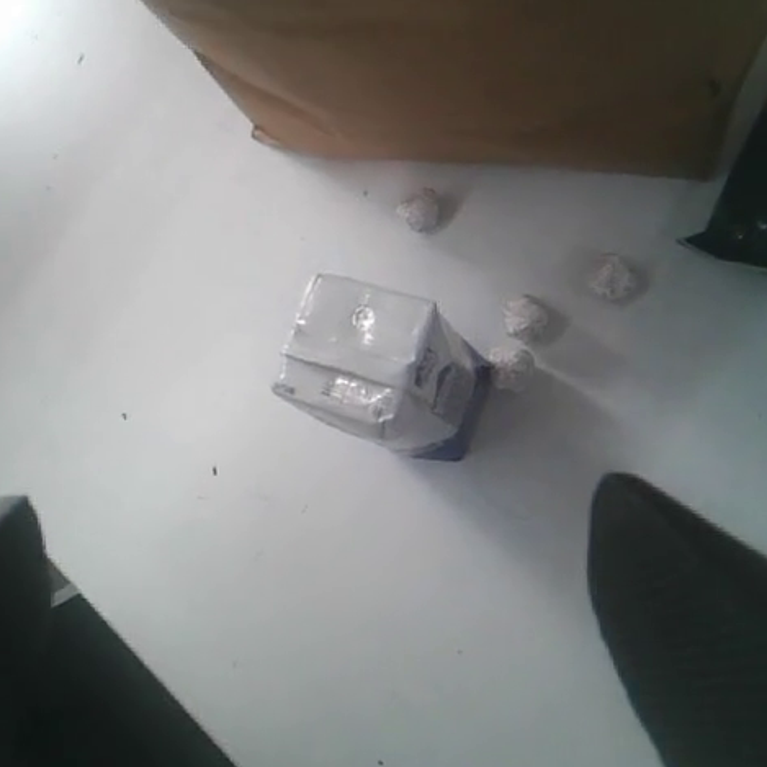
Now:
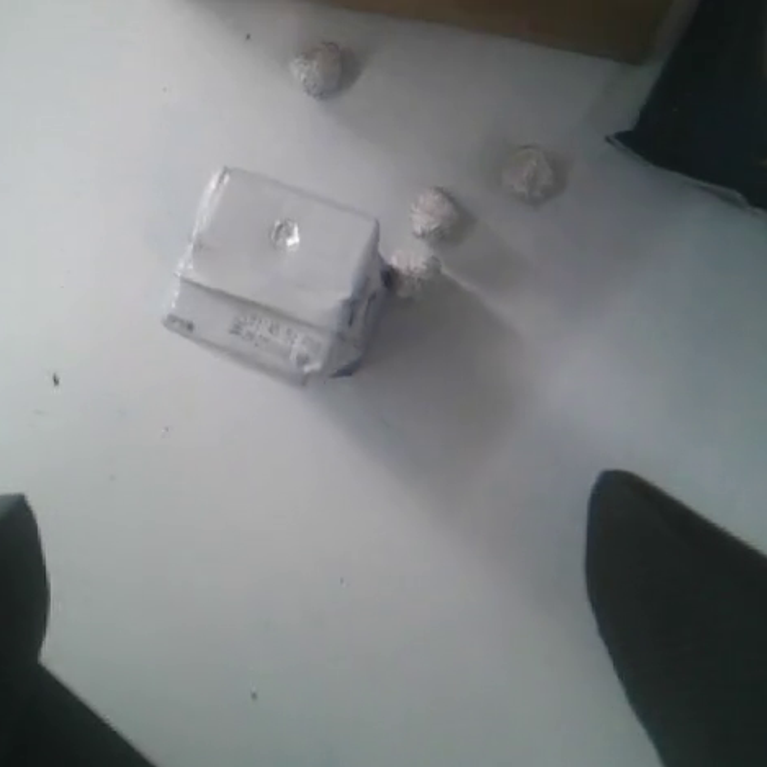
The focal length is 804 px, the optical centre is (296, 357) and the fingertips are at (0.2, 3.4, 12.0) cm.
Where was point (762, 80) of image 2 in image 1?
out of view
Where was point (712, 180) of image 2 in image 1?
out of view
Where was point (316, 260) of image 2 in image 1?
[387, 336]
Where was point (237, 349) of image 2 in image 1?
[327, 406]
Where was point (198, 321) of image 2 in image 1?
[298, 386]
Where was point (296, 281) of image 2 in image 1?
[371, 351]
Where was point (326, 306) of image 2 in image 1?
[395, 369]
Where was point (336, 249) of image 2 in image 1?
[403, 326]
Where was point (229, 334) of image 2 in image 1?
[321, 395]
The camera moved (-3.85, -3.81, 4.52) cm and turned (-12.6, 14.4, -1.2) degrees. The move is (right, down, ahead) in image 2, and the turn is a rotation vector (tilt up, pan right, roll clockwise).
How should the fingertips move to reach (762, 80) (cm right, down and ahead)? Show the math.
In image 1: out of view, so can't triangulate
Depth by eye ≈ 26.1 cm
Right of the camera ≈ 14.9 cm
Down from the camera ≈ -8.9 cm
Offset = (right, down, depth) - fingertips = (14.9, -8.9, 26.1) - (0.2, 3.4, 12.0) = (14.7, -12.3, 14.1) cm
Between the fingers? no
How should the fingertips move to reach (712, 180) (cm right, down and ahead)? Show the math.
In image 1: out of view, so can't triangulate
Depth by eye ≈ 26.3 cm
Right of the camera ≈ 13.4 cm
Down from the camera ≈ -5.7 cm
Offset = (right, down, depth) - fingertips = (13.4, -5.7, 26.3) - (0.2, 3.4, 12.0) = (13.2, -9.1, 14.3) cm
Between the fingers? no
